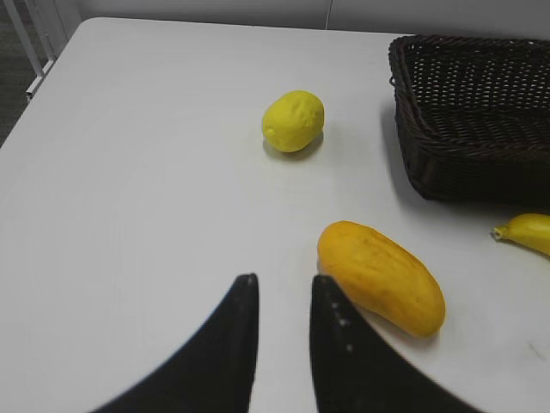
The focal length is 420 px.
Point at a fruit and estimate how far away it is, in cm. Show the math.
Position in the image: (381, 277)
Opposite edges: (320, 236), (443, 318)
Span in pixels = sqrt((443 - 320)^2 + (318 - 236)^2) = 148 px
Actual span ≈ 11.7 cm
Depth = focal length * actual span / span in pixels = 420 * 11.7 / 148 = 33.2 cm
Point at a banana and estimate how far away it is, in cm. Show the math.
Position in the image: (528, 230)
Opposite edges: (520, 244), (529, 213)
Span in pixels = sqrt((529 - 520)^2 + (244 - 213)^2) = 32 px
Actual span ≈ 3.1 cm
Depth = focal length * actual span / span in pixels = 420 * 3.1 / 32 = 40.7 cm
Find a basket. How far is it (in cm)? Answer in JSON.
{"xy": [473, 96], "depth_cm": 51.2}
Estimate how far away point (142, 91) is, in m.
0.55
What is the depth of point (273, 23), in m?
0.71
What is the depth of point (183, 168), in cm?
46.9
